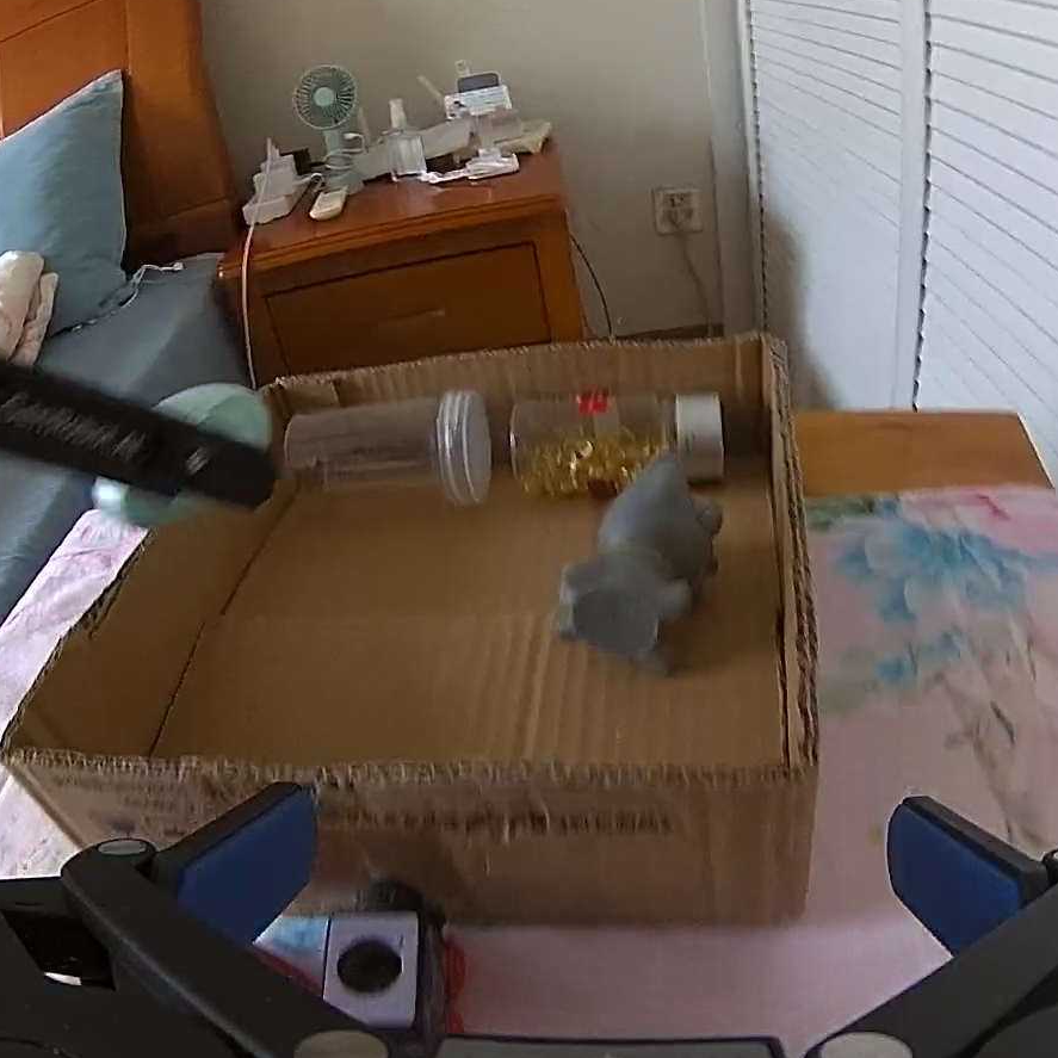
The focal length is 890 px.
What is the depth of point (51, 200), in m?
0.97
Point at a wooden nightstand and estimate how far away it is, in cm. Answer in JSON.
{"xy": [420, 271], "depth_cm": 109.9}
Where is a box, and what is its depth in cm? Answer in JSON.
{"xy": [367, 648], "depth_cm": 34.2}
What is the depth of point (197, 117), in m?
1.08
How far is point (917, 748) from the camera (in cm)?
29.1
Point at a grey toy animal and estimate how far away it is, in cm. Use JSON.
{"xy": [651, 562], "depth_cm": 29.9}
